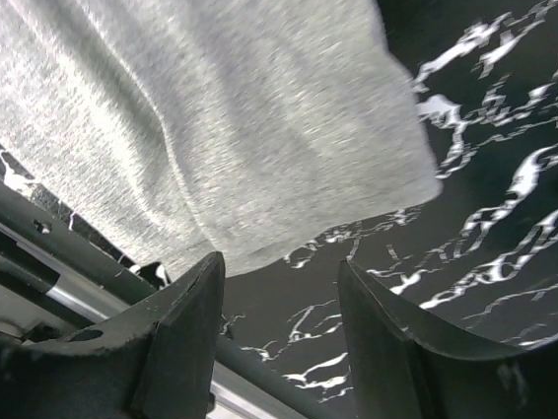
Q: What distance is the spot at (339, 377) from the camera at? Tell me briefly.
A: Depth: 33.2 centimetres.
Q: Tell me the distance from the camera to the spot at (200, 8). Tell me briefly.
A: About 17.1 centimetres.
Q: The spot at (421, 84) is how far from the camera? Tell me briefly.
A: Close to 20.3 centimetres.
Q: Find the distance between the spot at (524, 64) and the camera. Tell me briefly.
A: Estimated at 20.3 centimetres.
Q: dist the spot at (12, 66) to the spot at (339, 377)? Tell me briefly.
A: Estimated: 31.5 centimetres.
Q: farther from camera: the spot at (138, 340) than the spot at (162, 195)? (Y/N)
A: N.
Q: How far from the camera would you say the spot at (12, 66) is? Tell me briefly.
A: Looks like 17.5 centimetres.
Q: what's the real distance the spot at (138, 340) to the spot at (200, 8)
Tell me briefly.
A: Looks like 15.2 centimetres.
